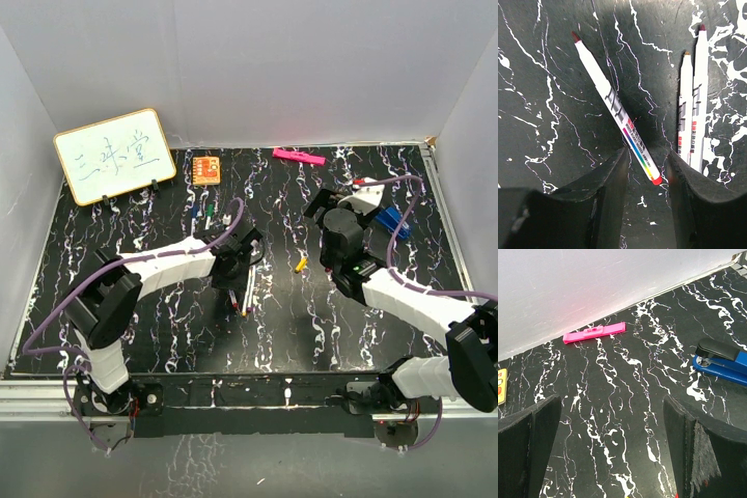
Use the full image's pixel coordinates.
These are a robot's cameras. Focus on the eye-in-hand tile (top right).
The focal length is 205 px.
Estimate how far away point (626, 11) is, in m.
0.126
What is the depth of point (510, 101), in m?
0.147
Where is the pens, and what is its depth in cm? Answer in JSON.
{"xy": [614, 106], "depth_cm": 14.3}
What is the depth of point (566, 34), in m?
0.130
